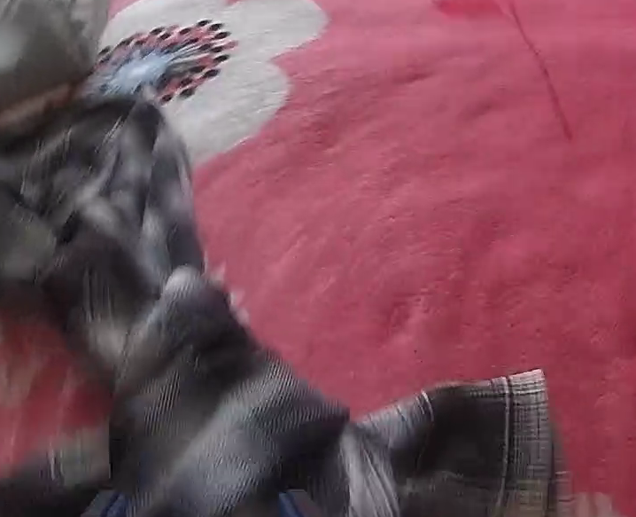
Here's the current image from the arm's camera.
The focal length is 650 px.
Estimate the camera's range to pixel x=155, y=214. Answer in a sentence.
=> Looking through the camera, pixel x=155, y=214 is about 0.310 metres away.
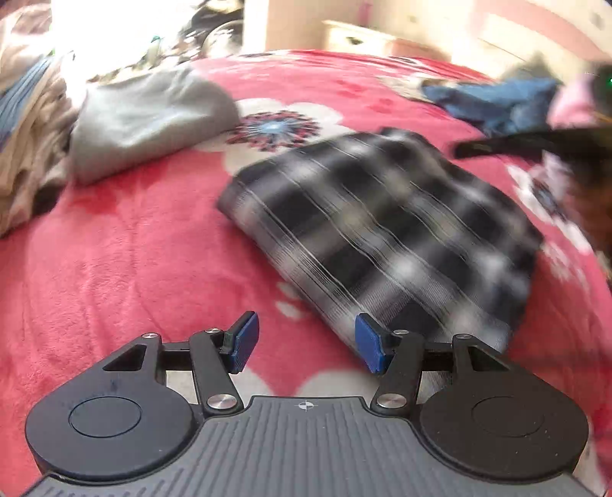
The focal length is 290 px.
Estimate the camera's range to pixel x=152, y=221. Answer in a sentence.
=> Looking through the camera, pixel x=152, y=221 is about 0.229 metres away.
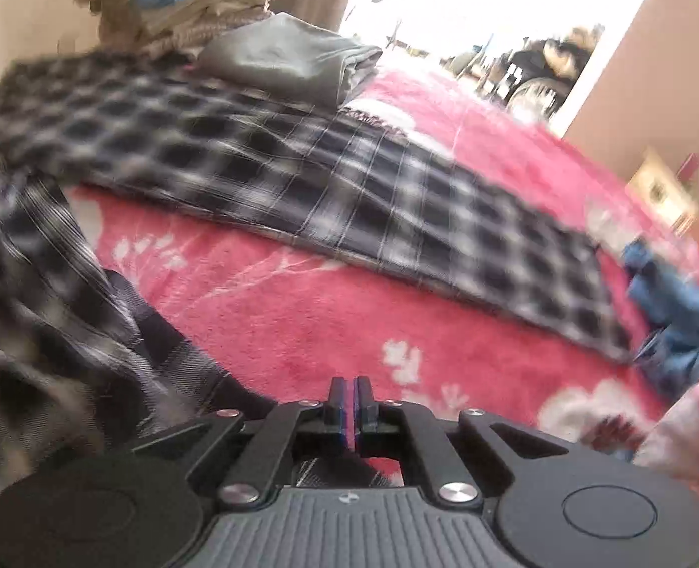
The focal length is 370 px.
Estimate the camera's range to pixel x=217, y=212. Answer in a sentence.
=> Looking through the camera, pixel x=217, y=212 is about 0.272 metres away.
